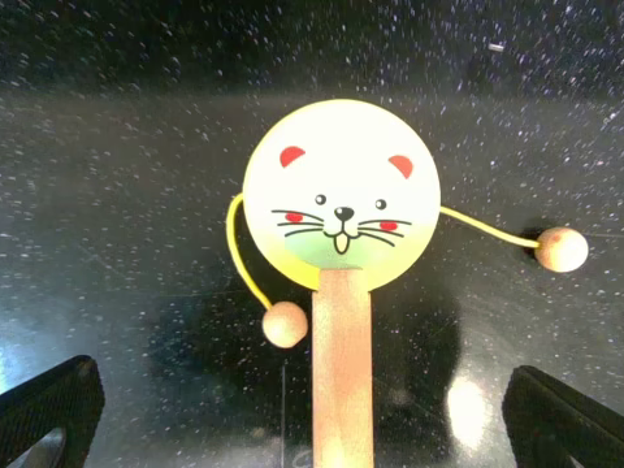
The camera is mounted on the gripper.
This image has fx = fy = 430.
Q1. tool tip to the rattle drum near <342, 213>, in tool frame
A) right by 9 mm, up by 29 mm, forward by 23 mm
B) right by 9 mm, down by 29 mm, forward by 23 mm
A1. A

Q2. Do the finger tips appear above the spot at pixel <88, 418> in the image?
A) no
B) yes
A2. B

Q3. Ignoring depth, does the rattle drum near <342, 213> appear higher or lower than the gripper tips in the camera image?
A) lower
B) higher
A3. B

